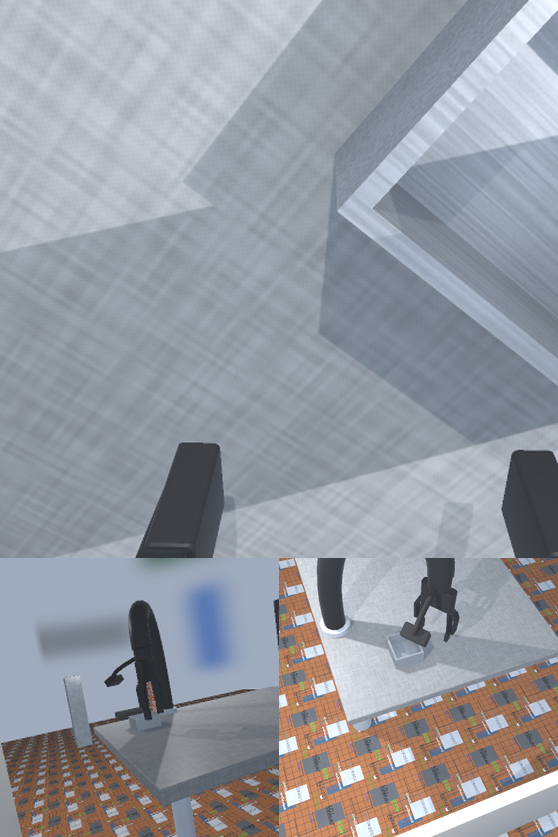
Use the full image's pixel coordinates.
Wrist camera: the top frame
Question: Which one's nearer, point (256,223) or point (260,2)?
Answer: point (260,2)

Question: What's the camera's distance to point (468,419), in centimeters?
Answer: 21.4

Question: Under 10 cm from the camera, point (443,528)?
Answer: No

